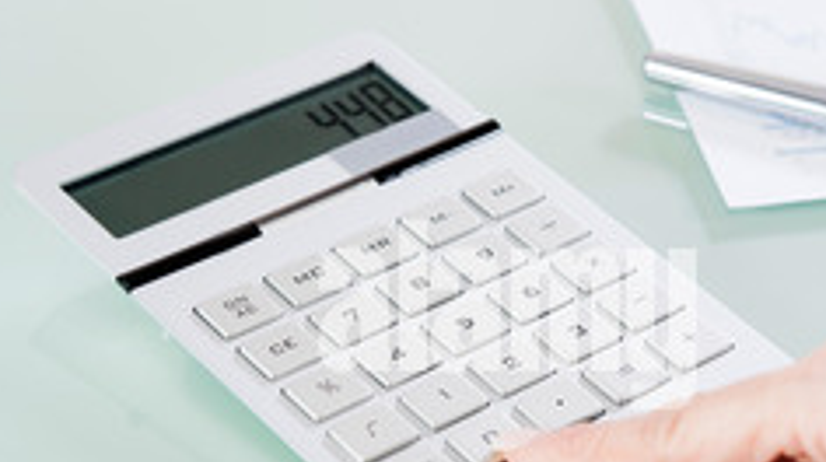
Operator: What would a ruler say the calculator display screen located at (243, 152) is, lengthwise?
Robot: 0.081 metres
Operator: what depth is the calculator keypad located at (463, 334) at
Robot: 0.618 metres
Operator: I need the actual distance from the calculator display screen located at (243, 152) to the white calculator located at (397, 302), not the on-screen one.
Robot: 0.065 metres
